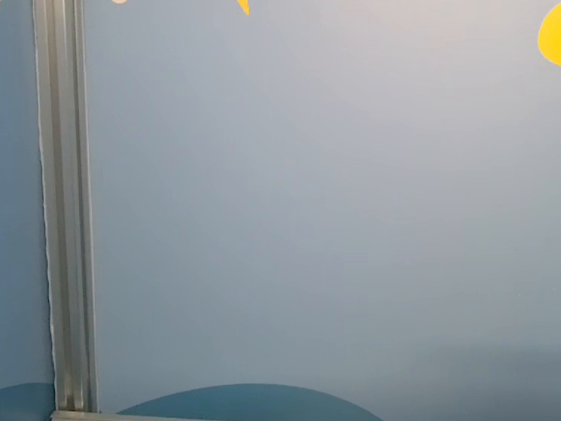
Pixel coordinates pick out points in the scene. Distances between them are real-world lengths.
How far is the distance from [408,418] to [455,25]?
41.9 centimetres

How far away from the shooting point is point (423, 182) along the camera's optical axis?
1.716 ft

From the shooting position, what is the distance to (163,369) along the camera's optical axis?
626mm

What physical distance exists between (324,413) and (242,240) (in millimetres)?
216

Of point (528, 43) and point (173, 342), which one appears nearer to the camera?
point (528, 43)

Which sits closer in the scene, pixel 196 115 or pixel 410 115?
pixel 410 115

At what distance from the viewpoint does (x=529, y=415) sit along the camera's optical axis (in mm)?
582

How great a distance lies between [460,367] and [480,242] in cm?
14.2

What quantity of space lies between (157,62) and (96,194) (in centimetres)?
14.8

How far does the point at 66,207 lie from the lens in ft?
1.840

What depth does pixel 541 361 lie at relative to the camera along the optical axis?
0.561 metres

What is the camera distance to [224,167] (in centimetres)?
54.9

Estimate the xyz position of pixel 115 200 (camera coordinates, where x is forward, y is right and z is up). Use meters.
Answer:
(0.577, -0.170, 0.012)

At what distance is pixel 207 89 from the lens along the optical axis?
0.529 m

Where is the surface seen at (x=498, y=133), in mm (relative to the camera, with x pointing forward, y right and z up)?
(497, 230, 73)

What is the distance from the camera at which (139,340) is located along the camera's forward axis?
620mm

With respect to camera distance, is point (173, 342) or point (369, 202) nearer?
point (369, 202)

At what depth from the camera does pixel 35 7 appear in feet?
1.655

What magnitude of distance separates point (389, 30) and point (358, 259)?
0.753 feet

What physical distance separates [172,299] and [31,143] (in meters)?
0.207

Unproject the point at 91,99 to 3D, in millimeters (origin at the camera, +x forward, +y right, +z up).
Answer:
(550, -189, 109)

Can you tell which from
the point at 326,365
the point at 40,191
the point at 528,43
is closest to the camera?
the point at 528,43

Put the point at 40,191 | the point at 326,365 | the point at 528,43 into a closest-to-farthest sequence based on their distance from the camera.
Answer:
the point at 528,43, the point at 40,191, the point at 326,365
